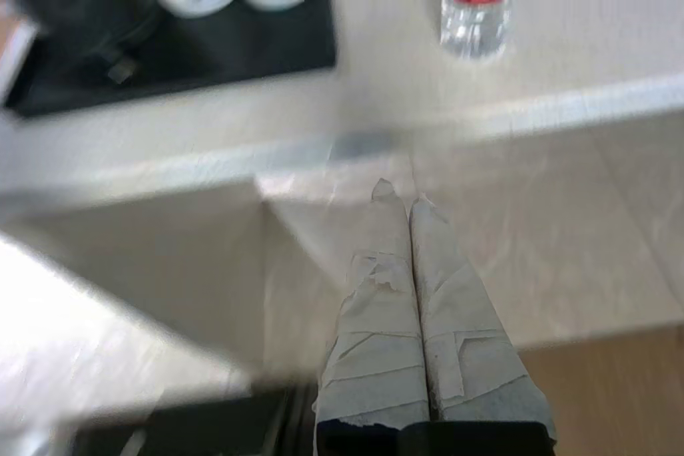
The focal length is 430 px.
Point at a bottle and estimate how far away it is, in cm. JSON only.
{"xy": [474, 30], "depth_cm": 39.7}
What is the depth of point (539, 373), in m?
1.061
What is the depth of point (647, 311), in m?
1.091
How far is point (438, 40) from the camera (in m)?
0.399
